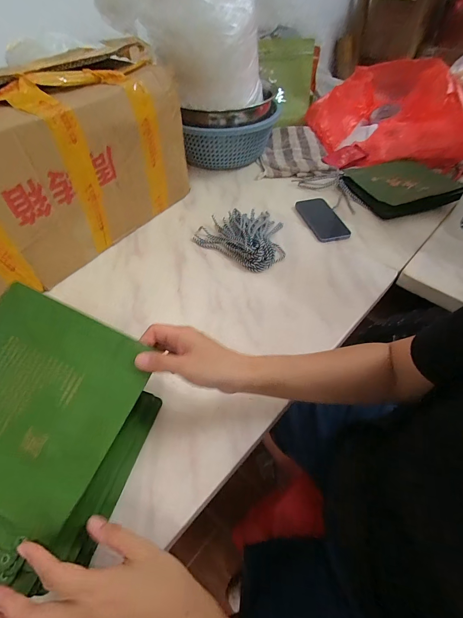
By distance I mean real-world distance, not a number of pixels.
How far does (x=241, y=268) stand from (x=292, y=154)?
467mm

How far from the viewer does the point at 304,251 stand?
2.011 ft

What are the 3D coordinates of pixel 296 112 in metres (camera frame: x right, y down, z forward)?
(0.209, -0.631, 1.002)

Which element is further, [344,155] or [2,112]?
[344,155]

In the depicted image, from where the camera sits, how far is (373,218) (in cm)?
68.6

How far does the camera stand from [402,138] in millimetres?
845

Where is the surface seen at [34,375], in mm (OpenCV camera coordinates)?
(-206, 70, 324)

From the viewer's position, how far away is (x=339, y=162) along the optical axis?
82.9 centimetres

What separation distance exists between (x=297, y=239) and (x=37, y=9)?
100.5cm

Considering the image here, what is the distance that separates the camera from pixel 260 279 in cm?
56.4

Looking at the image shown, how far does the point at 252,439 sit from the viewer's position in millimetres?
385

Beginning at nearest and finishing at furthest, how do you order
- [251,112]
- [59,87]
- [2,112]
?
[2,112], [59,87], [251,112]

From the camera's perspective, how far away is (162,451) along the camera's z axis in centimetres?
37.4

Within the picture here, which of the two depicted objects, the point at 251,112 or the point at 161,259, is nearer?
the point at 161,259

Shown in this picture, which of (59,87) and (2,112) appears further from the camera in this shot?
(59,87)

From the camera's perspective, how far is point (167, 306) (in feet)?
1.725

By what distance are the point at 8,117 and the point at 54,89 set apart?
0.326 feet

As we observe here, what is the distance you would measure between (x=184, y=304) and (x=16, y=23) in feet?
3.589

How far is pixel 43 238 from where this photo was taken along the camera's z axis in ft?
1.647

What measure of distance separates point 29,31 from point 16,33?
0.048 meters

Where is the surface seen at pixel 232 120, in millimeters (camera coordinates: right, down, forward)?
(2, -443, 730)

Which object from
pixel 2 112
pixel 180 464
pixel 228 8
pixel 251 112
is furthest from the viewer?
pixel 251 112

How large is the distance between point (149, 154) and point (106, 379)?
1.531ft
